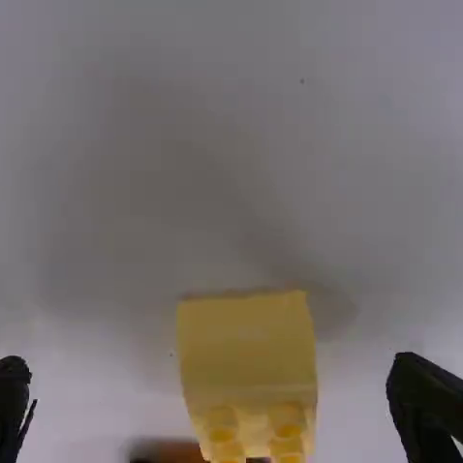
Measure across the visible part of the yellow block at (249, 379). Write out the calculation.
Actual span ≈ 3.1 cm
Endpoints: (182, 384), (316, 376)
Apparent span = sqrt((316 - 182)^2 + (384 - 376)^2) = 134 px
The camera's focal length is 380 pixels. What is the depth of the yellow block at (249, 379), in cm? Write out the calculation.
Distance = focal length * actual span / apparent span = 380 * 3.1 / 134 = 8.8 cm
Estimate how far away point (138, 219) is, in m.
0.083
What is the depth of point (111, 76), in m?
0.065
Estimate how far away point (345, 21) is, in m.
0.060
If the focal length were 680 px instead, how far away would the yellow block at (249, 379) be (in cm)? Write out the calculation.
Distance = focal length * actual span / apparent span = 680 * 3.1 / 134 = 15.7 cm
